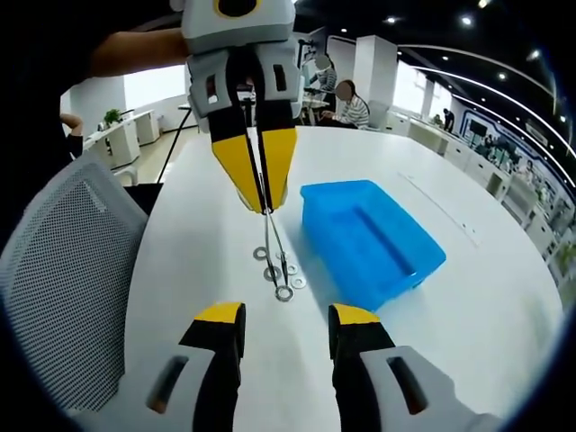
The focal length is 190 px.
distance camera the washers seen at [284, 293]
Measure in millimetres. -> roughly 181 mm
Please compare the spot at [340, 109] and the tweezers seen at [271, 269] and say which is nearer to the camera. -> the tweezers seen at [271, 269]
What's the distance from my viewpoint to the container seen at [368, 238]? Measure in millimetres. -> roughly 245 mm
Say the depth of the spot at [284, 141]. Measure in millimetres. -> roughly 104 mm
